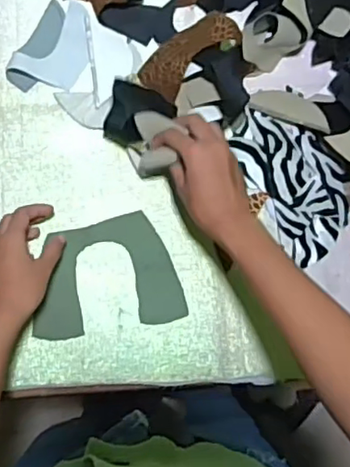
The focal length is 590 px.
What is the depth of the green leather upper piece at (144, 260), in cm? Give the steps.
Edges: (32, 323), (185, 297)
Real size ≈ 17.6 cm
Apparent size = √((185 − 32)² + (323 − 297)²) = 155 px
Depth = focal length × real size / apparent size = 590 × 17.6 / 155 = 67.0 cm
